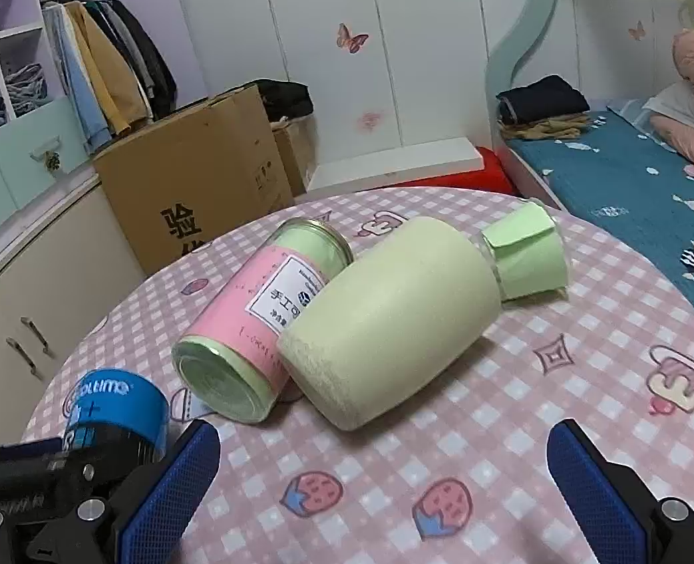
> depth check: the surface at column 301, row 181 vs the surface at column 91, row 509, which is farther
the surface at column 301, row 181
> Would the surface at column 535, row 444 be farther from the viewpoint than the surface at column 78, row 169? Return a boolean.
false
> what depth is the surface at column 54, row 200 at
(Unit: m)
0.951 m
